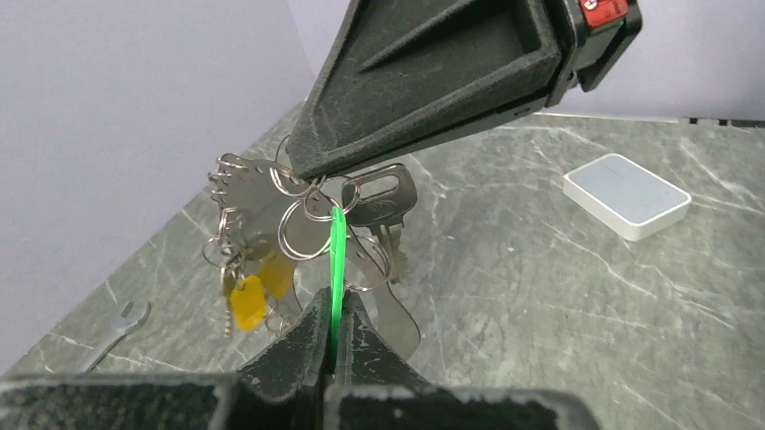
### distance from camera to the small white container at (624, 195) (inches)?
17.4

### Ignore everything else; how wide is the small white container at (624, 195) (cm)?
10.7

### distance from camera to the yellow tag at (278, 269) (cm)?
16.6

